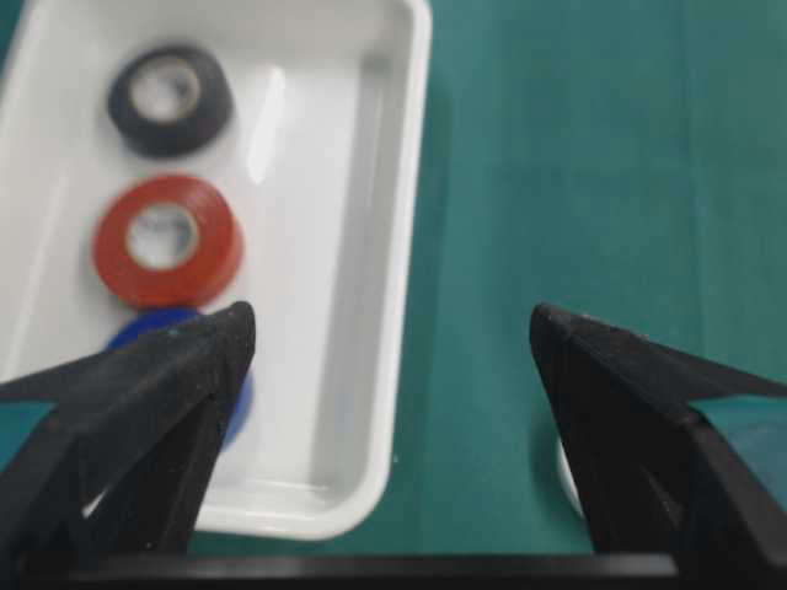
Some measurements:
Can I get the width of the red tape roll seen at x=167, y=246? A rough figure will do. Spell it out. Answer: seven centimetres
